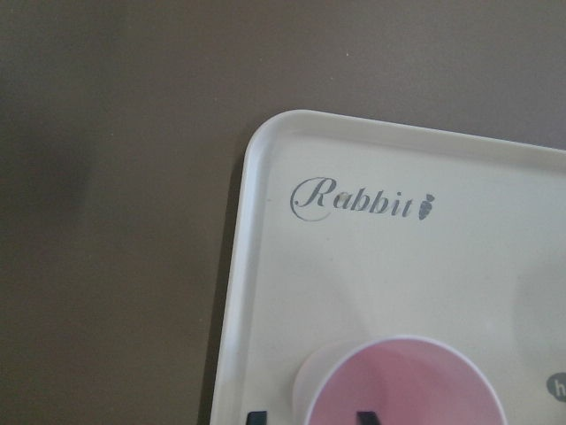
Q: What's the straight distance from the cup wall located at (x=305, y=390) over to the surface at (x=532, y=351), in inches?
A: 5.4 in
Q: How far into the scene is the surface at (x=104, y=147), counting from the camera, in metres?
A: 0.234 m
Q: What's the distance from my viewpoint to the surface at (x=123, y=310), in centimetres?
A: 21.7 cm
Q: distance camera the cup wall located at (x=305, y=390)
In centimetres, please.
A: 21.7 cm
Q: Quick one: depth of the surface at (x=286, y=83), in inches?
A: 10.1 in
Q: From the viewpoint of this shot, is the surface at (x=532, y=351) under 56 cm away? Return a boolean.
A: true
